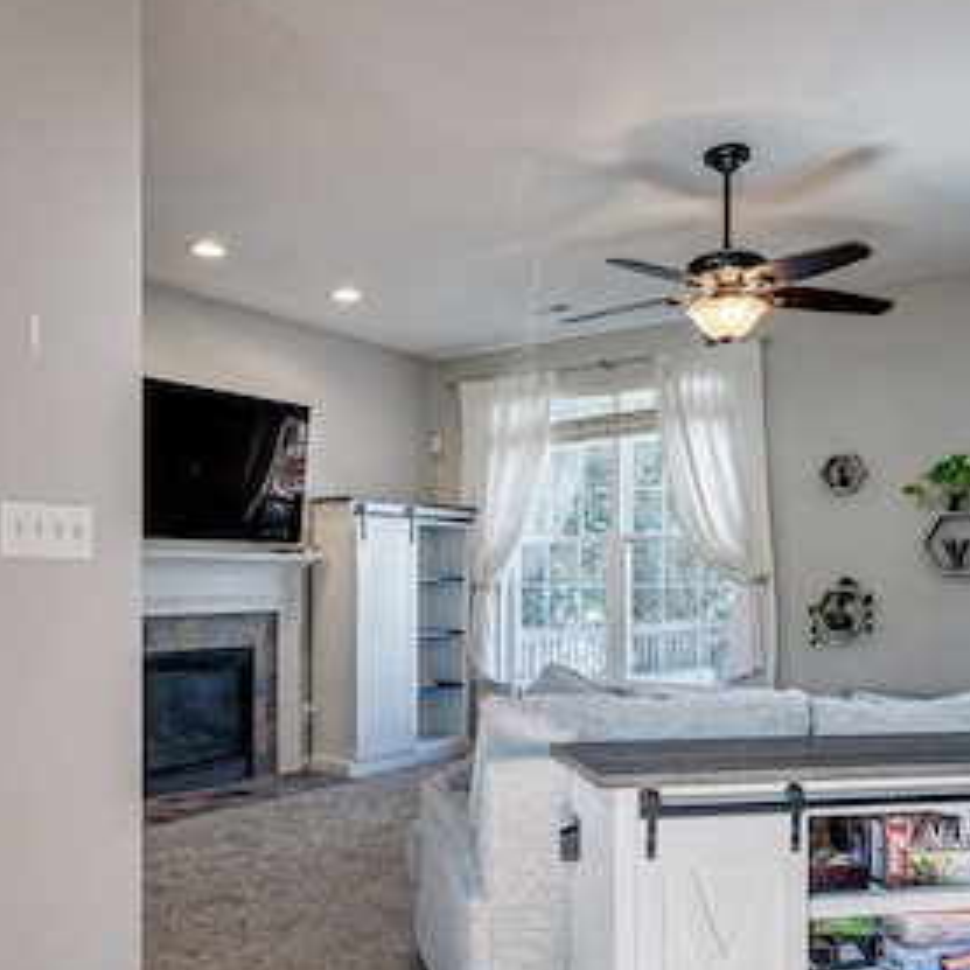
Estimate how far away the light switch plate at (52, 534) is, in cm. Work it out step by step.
Endpoints: (0, 529), (94, 531)
Actual size ~ 21.7 cm
Size in pixels = sqrt((94 - 0)**2 + (531 - 529)**2) = 94 px
Focal length ~ 1010 px
Distance = focal length * actual size / size in pixels = 1010 * 21.7 / 94 = 233.2 cm
